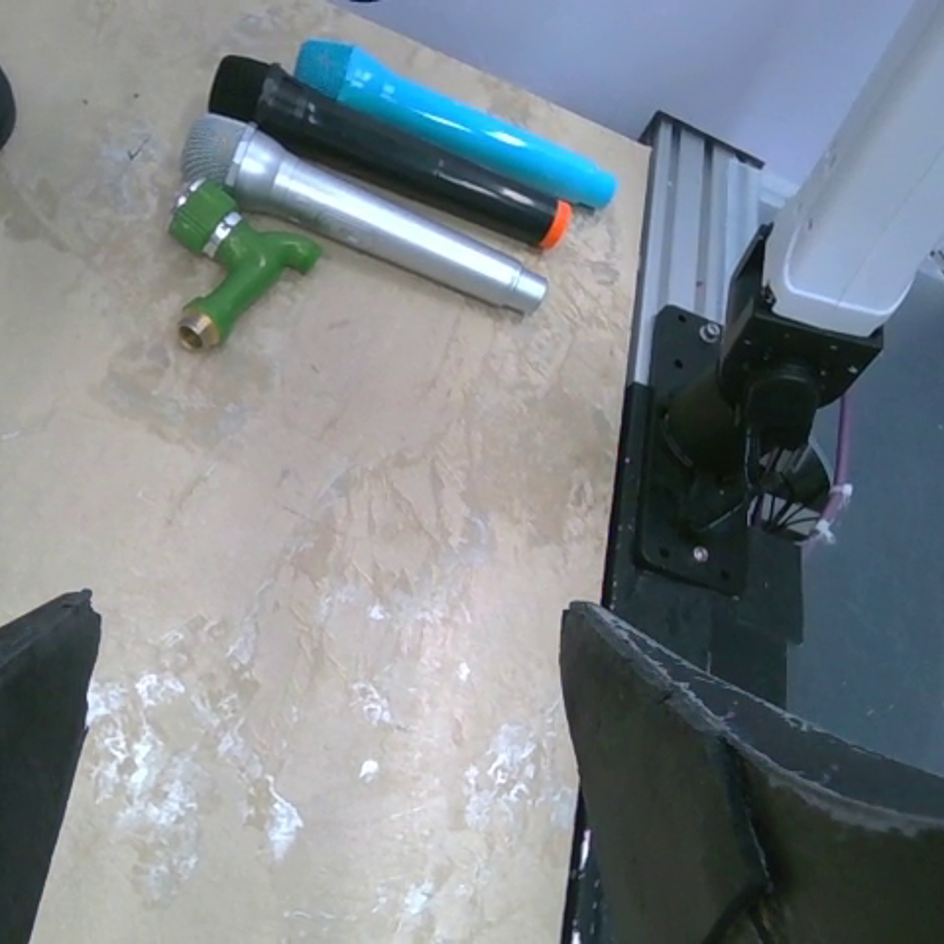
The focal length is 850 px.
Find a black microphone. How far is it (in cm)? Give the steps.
Pixel: (335, 136)
Edges: (215, 76), (558, 239)
Span in the image = √((558 - 215)² + (239 - 76)²) = 380 px
Physical span ≈ 24.1 cm
Distance = focal length · physical span / span in the image = 850 · 24.1 / 380 = 53.9 cm
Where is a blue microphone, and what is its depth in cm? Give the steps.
Pixel: (335, 69)
Edges: (300, 51), (608, 199)
Span in the image = √((608 - 300)² + (199 - 51)²) = 342 px
Physical span ≈ 23.4 cm
Distance = focal length · physical span / span in the image = 850 · 23.4 / 342 = 58.2 cm
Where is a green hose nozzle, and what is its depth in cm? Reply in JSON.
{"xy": [254, 254], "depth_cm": 47.9}
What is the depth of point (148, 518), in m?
0.42
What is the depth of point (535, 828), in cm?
40.9
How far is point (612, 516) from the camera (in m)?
0.51
